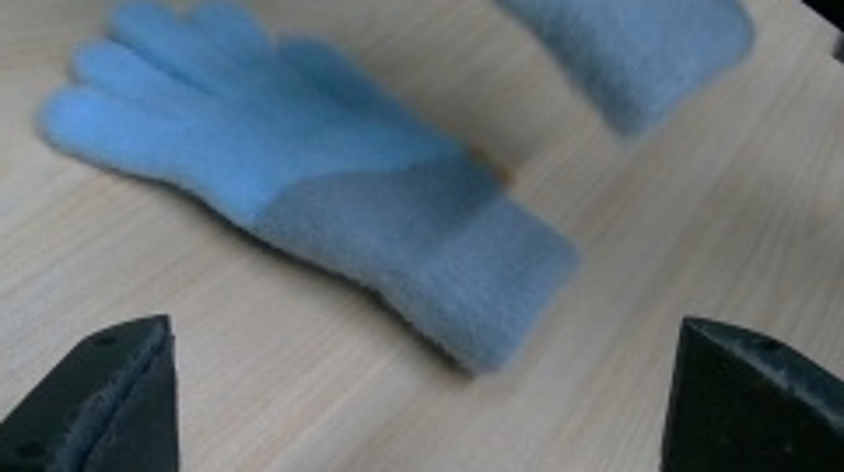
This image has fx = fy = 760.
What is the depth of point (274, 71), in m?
0.208
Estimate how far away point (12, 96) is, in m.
0.180
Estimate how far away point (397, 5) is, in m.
0.262
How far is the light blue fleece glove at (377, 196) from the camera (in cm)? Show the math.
Actual span ≈ 13.3 cm
Opposite edges: (93, 43), (556, 292)
Span in the image = √((556 - 93)² + (292 - 43)²) = 526 px
Distance from the camera = focal length × actual span / span in the image = 760 × 13.3 / 526 = 19.2 cm
